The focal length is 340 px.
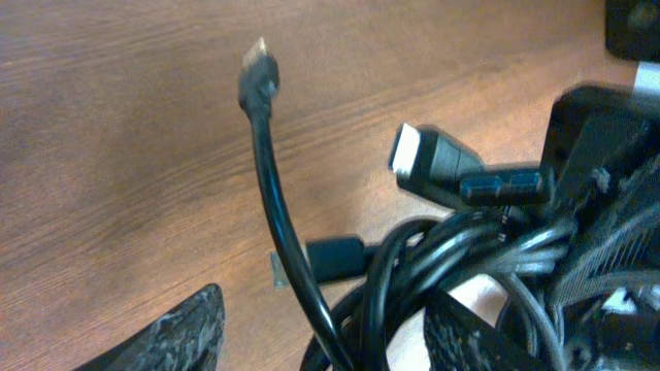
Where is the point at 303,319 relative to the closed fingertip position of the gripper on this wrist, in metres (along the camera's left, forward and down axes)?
(0.025, 0.221, 0.093)

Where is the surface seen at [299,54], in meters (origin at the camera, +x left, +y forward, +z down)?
(0.037, 0.399, -0.158)

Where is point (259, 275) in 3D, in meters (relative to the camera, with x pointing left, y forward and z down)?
(0.067, 0.316, 0.085)

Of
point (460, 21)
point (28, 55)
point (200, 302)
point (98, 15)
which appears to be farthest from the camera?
point (460, 21)

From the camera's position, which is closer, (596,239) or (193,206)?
(596,239)

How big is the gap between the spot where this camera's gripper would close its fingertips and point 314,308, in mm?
12

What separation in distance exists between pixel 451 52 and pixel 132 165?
0.429m

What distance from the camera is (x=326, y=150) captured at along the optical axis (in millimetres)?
374

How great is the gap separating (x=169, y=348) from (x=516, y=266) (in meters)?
0.100

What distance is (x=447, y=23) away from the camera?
49.1 centimetres

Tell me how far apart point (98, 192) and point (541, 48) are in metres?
0.645

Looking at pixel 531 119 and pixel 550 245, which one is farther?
pixel 531 119

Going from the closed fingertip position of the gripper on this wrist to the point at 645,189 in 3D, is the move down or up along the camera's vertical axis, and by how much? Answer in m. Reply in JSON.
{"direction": "up", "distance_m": 0.033}

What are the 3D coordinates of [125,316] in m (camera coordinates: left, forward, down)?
(0.171, 0.276, 0.109)

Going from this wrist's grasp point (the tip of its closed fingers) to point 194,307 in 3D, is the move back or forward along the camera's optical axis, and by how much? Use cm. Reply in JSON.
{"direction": "back", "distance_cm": 1.8}

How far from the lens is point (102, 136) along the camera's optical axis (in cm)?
31.0

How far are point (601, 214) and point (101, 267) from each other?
338mm

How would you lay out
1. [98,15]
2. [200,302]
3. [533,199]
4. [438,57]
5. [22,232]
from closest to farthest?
[200,302], [533,199], [22,232], [98,15], [438,57]

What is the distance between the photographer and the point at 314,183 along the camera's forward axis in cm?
35.8

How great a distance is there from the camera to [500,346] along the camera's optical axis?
0.063 metres

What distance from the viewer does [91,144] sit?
0.305 meters

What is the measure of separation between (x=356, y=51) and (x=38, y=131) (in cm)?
34.4

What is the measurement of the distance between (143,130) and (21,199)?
111 mm

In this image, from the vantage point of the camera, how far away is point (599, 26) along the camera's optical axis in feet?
2.001

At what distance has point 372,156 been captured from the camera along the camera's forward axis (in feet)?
1.279

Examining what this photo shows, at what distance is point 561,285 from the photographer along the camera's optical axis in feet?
0.362
